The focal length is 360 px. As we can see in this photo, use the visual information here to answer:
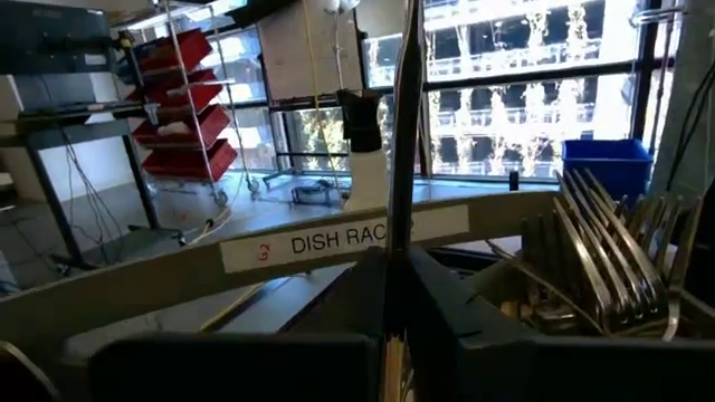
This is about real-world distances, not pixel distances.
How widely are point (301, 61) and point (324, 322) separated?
3148mm

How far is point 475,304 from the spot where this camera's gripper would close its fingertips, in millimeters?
42

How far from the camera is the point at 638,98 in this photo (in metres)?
2.173

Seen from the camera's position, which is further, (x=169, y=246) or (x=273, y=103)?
(x=273, y=103)

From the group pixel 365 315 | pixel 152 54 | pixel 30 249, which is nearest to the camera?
pixel 365 315

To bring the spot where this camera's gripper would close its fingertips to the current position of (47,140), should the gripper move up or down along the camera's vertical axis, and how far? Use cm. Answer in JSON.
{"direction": "up", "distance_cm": 34.8}

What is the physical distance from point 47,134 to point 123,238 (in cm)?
82.2

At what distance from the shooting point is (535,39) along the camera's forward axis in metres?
2.446

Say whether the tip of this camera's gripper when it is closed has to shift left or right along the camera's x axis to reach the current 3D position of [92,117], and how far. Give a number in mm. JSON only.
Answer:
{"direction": "left", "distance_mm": 1577}

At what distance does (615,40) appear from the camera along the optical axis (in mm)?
2230

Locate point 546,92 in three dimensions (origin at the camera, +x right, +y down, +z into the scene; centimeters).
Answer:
(129.4, -78.1, 250.2)

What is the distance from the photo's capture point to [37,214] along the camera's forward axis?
2413 mm

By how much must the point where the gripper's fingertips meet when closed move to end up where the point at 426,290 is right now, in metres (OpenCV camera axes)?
(0.003, -0.001, -0.035)

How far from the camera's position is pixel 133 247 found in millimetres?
2278

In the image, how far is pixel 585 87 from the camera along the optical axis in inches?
93.66

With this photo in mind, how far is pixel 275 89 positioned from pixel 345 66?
73.7cm

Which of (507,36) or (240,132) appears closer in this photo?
(507,36)

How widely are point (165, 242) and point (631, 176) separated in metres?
2.775

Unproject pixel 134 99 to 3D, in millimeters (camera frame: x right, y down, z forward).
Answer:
(-1439, -665, 2284)

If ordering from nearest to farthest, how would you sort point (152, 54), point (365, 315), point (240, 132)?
point (365, 315) < point (152, 54) < point (240, 132)

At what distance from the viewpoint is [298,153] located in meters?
3.343

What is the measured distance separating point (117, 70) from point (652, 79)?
3.132 metres

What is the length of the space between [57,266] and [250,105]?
1882 mm

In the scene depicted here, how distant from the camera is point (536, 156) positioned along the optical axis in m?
2.680

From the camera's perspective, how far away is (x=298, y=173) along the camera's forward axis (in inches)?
132.61

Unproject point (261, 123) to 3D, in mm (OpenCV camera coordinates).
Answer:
(-903, -741, 3306)

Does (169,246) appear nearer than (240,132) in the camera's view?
Yes
